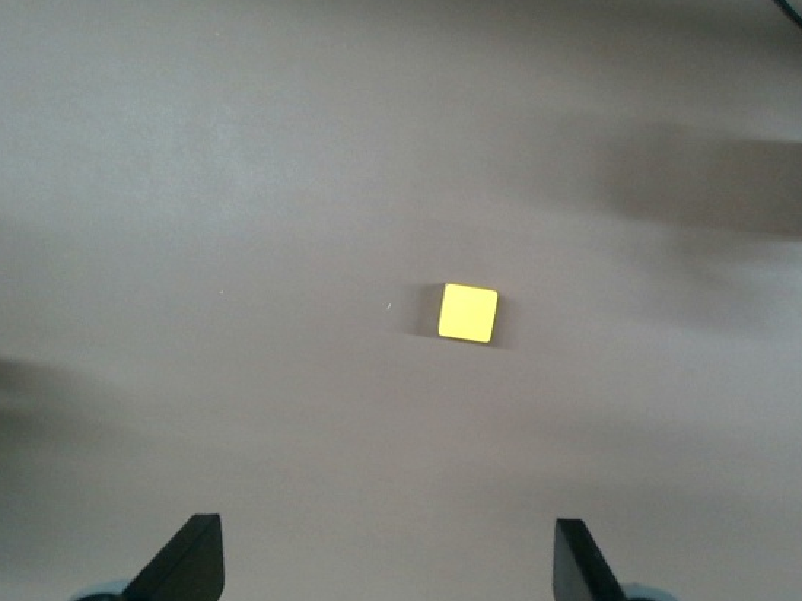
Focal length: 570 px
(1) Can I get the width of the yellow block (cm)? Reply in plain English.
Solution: 5.1 cm, roughly.
